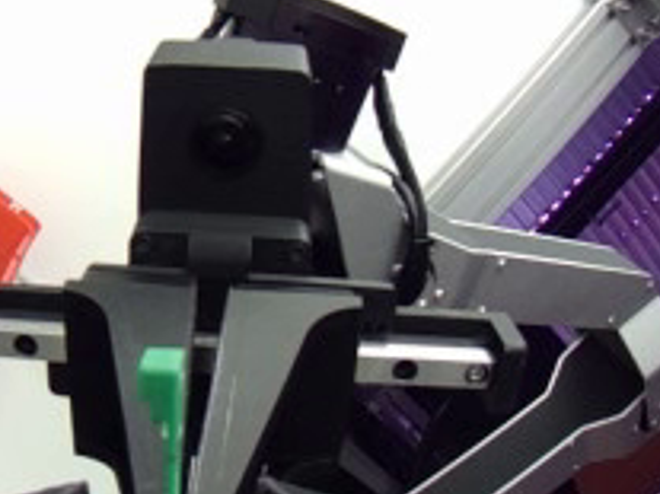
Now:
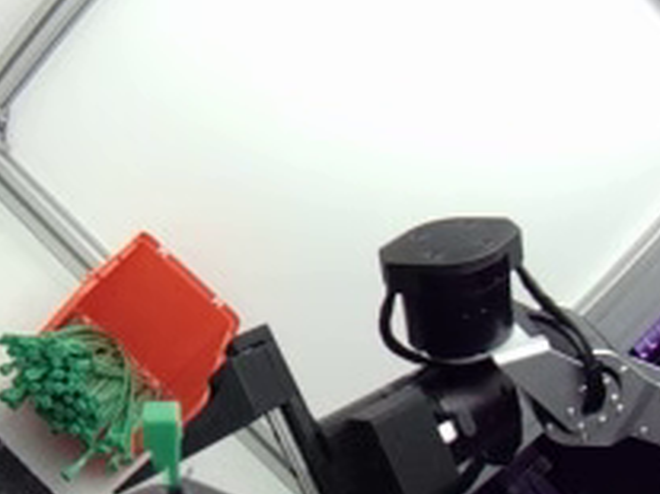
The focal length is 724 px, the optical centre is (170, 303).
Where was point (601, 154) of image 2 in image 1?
[438, 30]
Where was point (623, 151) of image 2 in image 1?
[463, 26]
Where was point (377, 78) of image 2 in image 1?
out of view
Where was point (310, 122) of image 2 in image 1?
[113, 10]
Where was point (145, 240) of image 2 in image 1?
out of view
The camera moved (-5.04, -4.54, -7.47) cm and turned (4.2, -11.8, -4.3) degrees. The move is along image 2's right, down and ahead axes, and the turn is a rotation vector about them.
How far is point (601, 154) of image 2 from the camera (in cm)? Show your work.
Same point in image 1: (438, 30)
Lens distortion: too large to triangulate
Depth by eye ~ 72.1 cm
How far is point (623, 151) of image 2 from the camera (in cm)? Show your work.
Same point in image 1: (463, 26)
Lens distortion: too large to triangulate
Depth by eye ~ 71.2 cm
